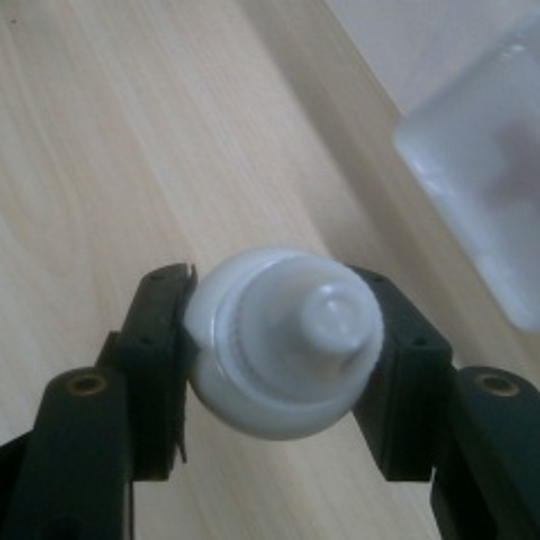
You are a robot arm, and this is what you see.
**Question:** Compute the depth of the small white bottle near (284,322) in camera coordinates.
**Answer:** 7.1 cm.

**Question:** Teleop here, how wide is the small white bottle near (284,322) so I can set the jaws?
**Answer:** 3.2 cm or so.

